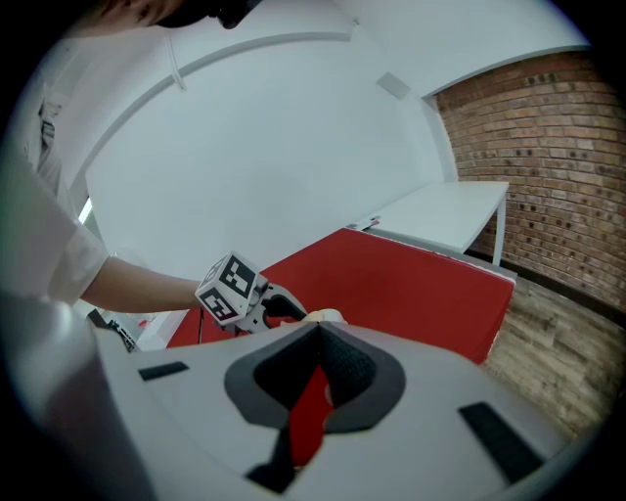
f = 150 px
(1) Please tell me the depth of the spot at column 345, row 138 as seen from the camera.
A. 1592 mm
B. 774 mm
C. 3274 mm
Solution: B
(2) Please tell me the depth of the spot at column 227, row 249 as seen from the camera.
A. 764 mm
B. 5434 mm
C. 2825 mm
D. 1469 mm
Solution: A
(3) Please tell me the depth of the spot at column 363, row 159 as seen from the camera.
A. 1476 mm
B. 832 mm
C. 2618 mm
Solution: B
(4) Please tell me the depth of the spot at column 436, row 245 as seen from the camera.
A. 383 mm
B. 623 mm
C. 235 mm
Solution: A
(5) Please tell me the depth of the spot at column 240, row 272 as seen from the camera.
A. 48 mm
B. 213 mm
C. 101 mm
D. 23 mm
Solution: B
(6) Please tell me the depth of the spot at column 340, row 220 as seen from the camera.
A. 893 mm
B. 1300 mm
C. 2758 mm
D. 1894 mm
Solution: A
